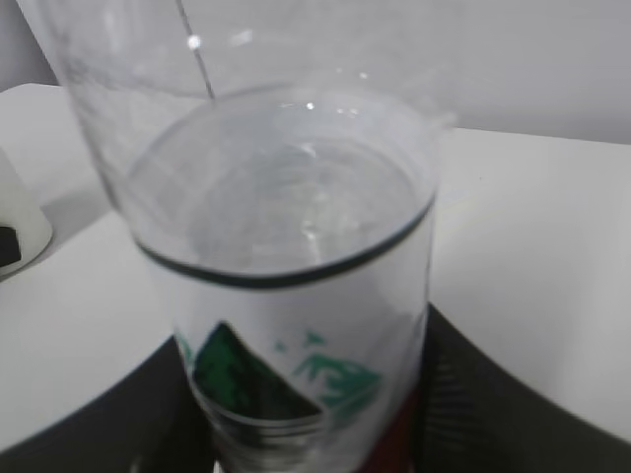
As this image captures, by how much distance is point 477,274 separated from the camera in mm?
223

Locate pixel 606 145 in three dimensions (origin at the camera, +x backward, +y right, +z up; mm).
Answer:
(-281, 167, 42)

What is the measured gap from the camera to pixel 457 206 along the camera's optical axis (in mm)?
266

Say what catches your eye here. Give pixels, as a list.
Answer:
- bottle (296, 296)

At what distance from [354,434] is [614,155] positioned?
0.26 m

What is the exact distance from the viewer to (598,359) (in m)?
0.18

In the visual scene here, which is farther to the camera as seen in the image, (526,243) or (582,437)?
(526,243)

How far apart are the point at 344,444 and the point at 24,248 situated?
0.974 ft

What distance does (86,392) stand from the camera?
217 millimetres

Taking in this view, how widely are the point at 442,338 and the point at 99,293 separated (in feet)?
0.77

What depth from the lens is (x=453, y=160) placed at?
1.003ft

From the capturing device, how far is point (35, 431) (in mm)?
206

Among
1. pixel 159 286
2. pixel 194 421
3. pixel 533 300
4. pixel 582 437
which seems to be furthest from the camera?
pixel 159 286

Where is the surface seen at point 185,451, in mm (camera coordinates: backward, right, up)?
(-78, -21, -37)

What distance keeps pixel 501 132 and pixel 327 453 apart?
0.930 feet

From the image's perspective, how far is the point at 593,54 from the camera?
0.28 m

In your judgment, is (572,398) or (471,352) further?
(572,398)

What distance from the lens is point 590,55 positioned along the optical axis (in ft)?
0.92
